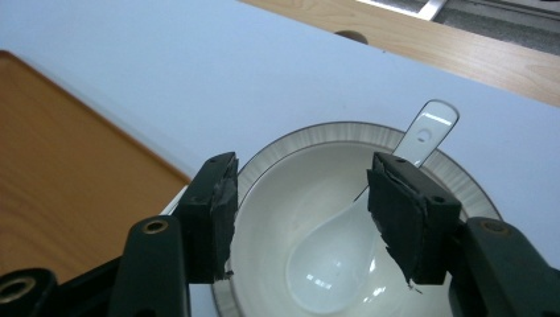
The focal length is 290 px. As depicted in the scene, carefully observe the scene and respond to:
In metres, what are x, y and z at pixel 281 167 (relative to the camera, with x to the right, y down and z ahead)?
(0.001, 0.005, 0.163)

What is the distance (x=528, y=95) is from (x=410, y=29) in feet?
0.473

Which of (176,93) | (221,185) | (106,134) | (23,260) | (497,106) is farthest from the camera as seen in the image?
(176,93)

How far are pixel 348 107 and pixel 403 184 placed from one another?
19.6 centimetres

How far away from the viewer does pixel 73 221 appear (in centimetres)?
23.0

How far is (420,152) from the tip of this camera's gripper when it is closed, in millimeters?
71

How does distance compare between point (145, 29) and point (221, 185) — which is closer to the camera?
point (221, 185)

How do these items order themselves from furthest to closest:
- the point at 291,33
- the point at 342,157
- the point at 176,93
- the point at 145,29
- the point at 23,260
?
the point at 145,29 → the point at 291,33 → the point at 176,93 → the point at 23,260 → the point at 342,157

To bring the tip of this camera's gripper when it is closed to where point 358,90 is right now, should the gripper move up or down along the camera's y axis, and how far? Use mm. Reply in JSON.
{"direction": "up", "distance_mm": 72}

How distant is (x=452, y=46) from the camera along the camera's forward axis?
1.064 feet

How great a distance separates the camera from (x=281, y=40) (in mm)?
328

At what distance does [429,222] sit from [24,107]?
0.398m

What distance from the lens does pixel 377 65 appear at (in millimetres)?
292

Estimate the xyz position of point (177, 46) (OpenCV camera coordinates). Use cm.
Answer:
(-12.1, -13.2, 34.1)

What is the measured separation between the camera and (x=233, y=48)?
32.9 cm

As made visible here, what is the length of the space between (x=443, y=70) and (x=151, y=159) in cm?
28.8

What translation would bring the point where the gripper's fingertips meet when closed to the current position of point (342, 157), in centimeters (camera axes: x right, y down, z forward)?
(2.9, -0.7, 6.2)

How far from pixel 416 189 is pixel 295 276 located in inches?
5.22

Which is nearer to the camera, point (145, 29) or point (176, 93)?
point (176, 93)

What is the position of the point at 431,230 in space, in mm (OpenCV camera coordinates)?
(37, 18, 70)

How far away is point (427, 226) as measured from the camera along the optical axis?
70 millimetres

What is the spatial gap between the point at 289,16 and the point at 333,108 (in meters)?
0.186

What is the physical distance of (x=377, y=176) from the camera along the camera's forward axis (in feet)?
0.309

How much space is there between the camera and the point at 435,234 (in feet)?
0.231

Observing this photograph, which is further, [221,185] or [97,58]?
[97,58]

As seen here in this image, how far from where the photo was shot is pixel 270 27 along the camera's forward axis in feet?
1.122

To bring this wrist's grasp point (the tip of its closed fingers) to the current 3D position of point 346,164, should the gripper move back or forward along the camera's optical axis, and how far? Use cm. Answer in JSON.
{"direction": "forward", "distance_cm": 6.5}
